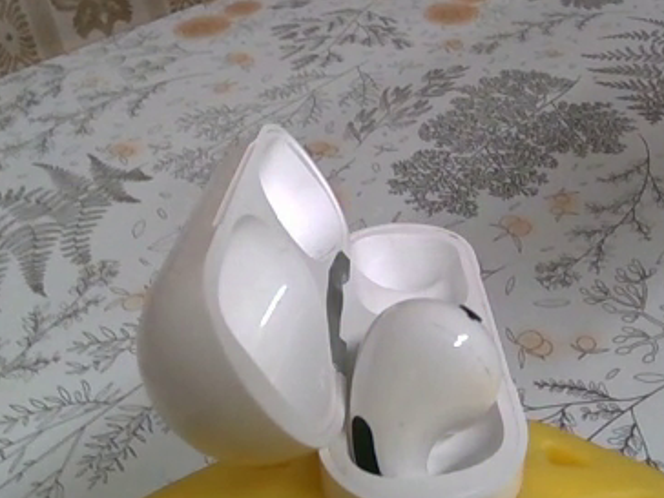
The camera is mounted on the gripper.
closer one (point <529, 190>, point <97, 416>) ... point <97, 416>
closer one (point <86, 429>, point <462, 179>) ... point <86, 429>
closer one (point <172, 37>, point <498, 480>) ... point <498, 480>
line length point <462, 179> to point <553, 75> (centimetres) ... 12
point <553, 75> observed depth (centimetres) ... 42
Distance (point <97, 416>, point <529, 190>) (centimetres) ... 21
